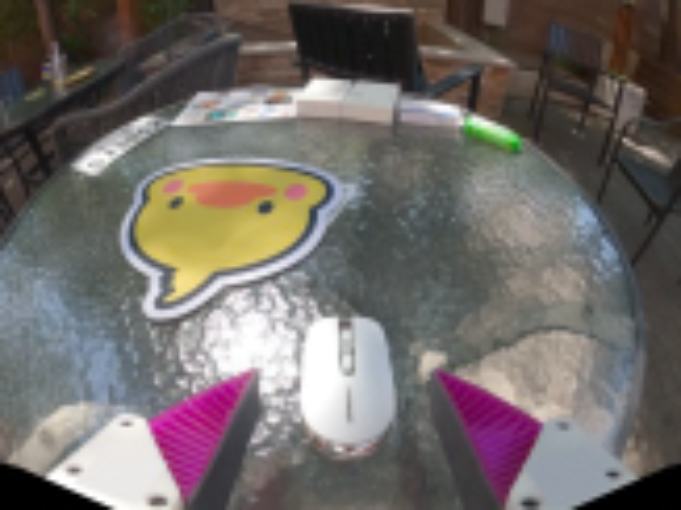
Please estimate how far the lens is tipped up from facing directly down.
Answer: 46°.
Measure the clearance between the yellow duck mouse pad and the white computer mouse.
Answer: 3.0 inches.
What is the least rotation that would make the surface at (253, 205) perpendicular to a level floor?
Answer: 90°.
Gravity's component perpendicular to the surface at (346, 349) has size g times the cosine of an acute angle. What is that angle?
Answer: 6°.
